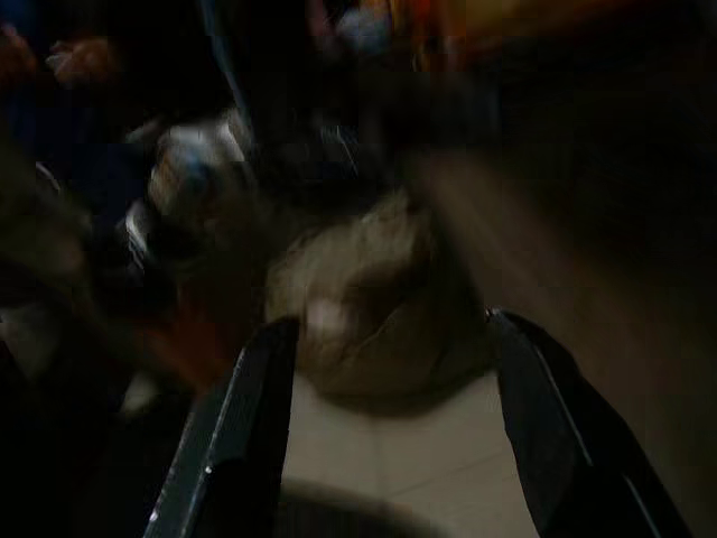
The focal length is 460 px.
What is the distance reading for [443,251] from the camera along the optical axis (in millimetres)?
857

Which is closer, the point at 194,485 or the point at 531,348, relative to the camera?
the point at 194,485

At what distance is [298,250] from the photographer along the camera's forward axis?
915 mm

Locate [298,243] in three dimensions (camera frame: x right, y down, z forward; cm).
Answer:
(-12.4, -3.5, 93.3)

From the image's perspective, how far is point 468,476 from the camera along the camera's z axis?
0.80m

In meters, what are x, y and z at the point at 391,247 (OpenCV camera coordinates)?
(0.060, -0.025, 0.830)

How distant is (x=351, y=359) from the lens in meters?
0.88

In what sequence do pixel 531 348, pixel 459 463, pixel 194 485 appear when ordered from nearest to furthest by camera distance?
pixel 194 485
pixel 531 348
pixel 459 463

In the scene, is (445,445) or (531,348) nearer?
(531,348)

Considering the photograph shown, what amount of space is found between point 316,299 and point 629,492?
0.81 metres

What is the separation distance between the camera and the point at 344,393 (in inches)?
38.96

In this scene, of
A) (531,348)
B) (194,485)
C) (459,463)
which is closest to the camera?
(194,485)

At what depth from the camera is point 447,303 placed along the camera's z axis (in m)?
0.88

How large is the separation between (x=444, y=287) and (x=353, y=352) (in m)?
0.21

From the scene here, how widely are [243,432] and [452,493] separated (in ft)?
2.77

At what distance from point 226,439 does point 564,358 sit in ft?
0.20

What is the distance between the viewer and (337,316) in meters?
0.85

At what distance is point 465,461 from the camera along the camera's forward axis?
0.82 metres

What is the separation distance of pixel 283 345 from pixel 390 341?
2.562 feet

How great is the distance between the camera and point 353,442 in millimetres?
942

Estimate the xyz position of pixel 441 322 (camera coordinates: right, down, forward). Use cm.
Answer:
(16.2, 12.0, 87.9)

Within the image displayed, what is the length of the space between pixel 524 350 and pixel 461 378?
91.3 cm
